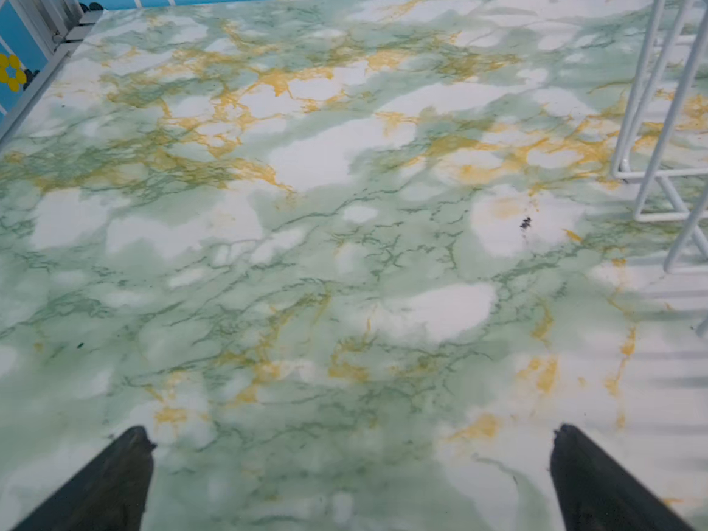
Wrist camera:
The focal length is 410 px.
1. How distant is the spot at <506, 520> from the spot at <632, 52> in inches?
11.6in.
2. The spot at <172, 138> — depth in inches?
10.1in.
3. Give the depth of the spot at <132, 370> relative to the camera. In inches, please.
7.1in.
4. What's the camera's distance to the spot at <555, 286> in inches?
7.5in.
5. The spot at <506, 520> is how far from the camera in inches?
5.8in.
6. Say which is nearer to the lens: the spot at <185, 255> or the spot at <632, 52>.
The spot at <185, 255>.
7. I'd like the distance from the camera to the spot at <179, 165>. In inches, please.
9.6in.
